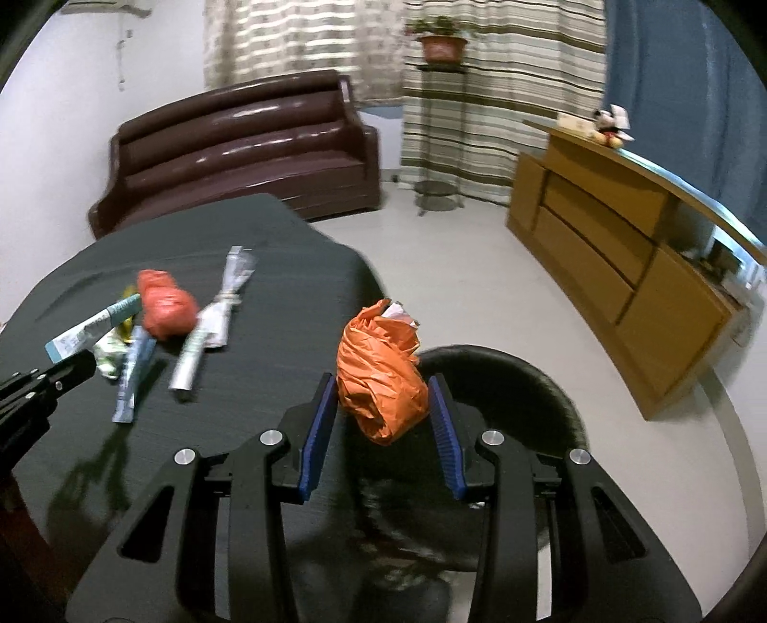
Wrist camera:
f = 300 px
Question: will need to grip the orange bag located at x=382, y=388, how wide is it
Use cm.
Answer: 3.0 centimeters

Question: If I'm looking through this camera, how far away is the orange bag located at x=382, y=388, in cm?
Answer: 10.2 centimeters

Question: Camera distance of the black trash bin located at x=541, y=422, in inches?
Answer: 11.1 inches

